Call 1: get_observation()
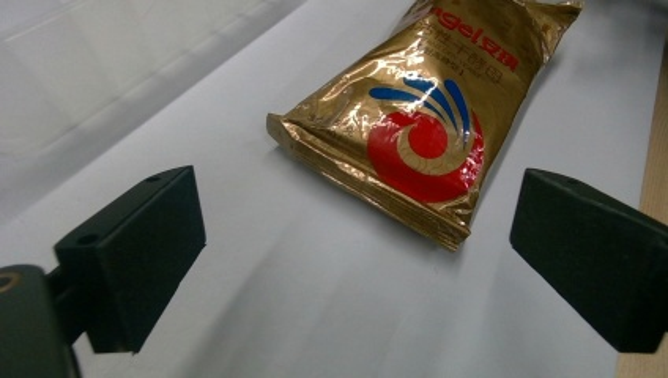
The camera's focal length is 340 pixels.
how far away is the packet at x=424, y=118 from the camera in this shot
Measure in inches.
5.7
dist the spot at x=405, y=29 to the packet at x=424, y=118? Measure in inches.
2.2
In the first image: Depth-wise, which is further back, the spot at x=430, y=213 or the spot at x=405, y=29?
spot at x=405, y=29
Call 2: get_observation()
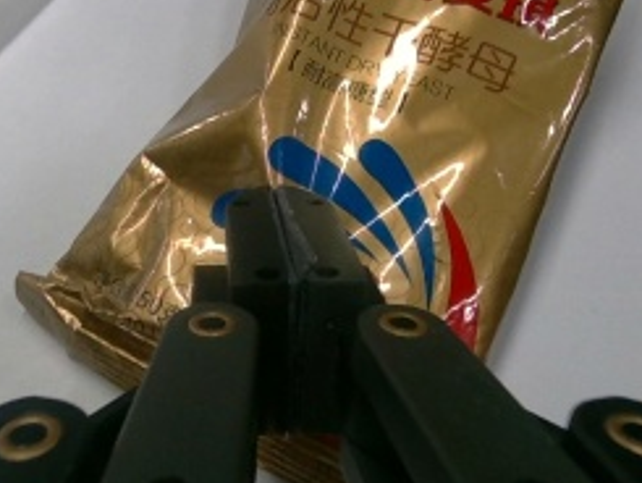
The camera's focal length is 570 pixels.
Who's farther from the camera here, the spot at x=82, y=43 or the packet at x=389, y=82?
spot at x=82, y=43
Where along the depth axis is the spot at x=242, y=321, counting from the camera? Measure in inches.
2.9
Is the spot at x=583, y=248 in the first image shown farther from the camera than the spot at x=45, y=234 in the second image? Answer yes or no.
No.
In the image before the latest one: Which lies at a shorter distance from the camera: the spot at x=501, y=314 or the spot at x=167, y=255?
spot at x=167, y=255
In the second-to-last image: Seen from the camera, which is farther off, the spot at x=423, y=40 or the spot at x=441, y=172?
spot at x=423, y=40
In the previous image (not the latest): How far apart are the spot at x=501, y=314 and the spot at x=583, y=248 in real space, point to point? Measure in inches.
2.6
